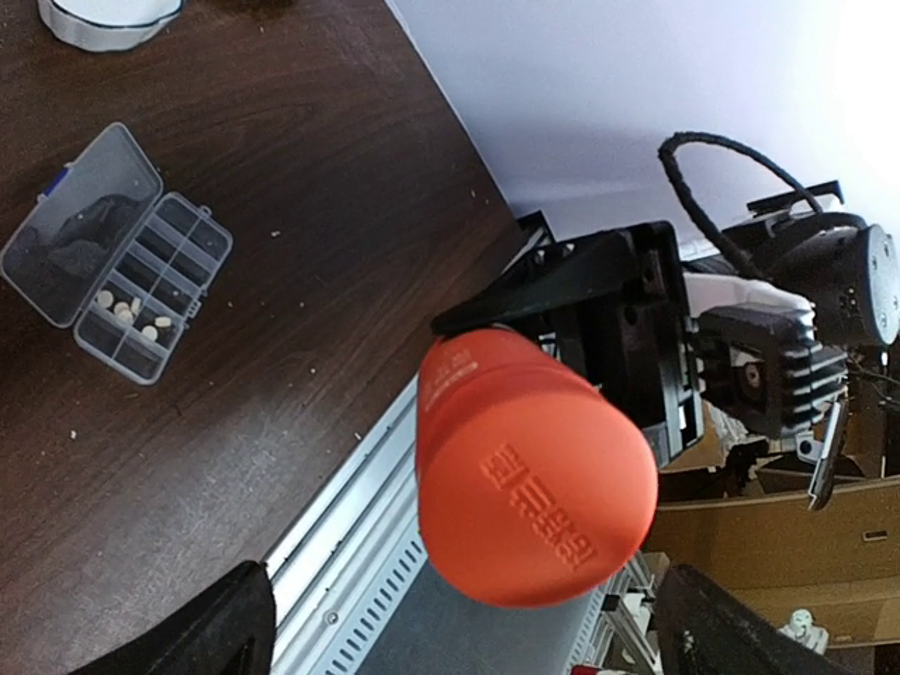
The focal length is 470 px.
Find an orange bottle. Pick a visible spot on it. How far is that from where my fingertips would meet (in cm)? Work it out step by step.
Where the fingertips would meet: at (468, 597), depth ≈ 9.3 cm
Orange bottle: at (536, 474), depth ≈ 8.9 cm
Forward = object depth - fingertip depth = 8.9 - 9.3 = -0.4 cm
Right of the fingertips ≈ 1.3 cm
Down from the fingertips ≈ -2.9 cm
Total distance = √(forward² + right² + down²) = √((-0.4)² + 1.3² + (-2.9)²) = 3.2 cm
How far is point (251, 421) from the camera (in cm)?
32.1
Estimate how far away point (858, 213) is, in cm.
47.3
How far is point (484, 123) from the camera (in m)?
0.663
